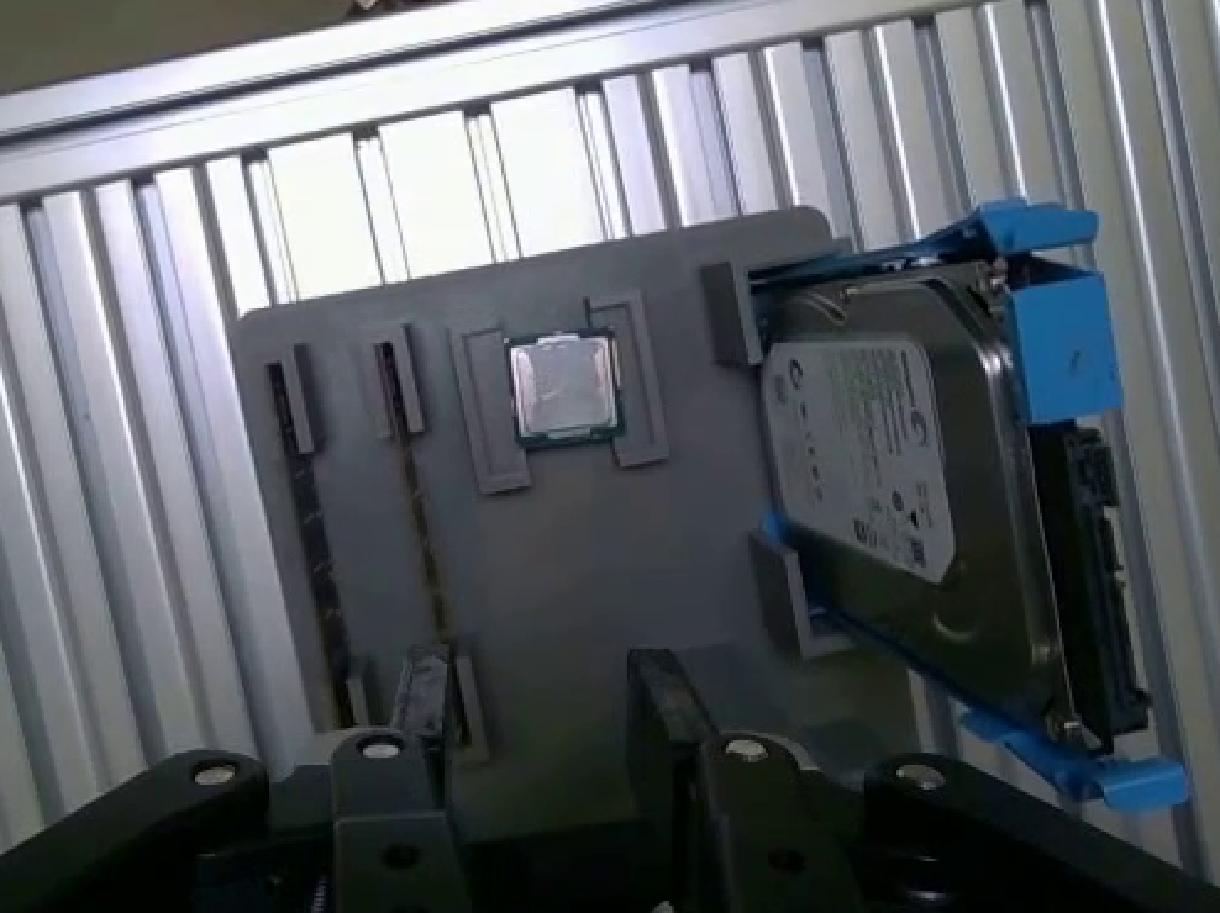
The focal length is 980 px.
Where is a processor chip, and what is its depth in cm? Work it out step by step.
Location: (561, 373)
Edge pixels: (559, 335), (572, 443)
Apparent span = √((572 − 559)² + (443 − 335)²) = 109 px
Actual span ≈ 3.5 cm
Distance from the camera = focal length × actual span ÷ apparent span = 980 × 3.5 ÷ 109 = 31.5 cm
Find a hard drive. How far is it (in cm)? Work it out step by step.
Location: (947, 514)
Edge pixels: (911, 264), (976, 704)
Apparent span = √((976 − 911)² + (704 − 264)²) = 445 px
Actual span ≈ 10.1 cm
Distance from the camera = focal length × actual span ÷ apparent span = 980 × 10.1 ÷ 445 = 22.2 cm
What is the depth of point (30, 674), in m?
0.340
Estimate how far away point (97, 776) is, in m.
0.336
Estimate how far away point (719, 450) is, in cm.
33.0
